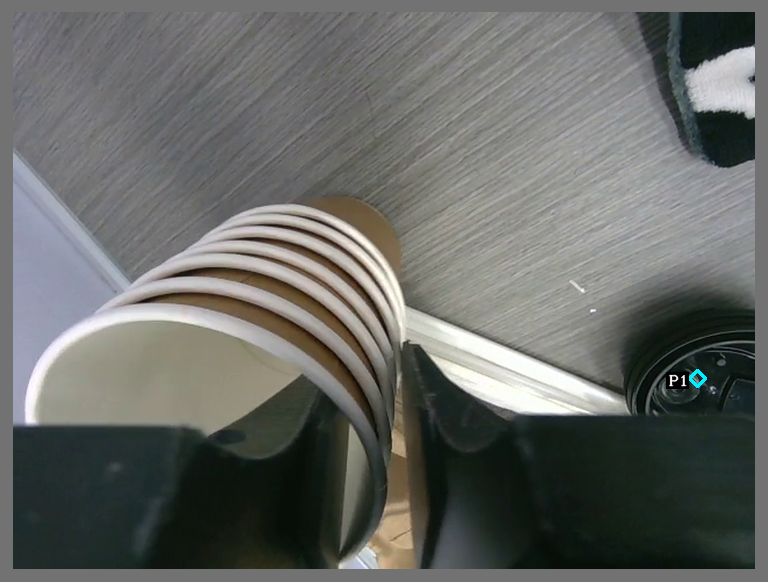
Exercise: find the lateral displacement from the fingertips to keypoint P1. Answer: Right: 0.165 metres.
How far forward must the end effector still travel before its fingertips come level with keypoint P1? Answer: 0.032 metres.
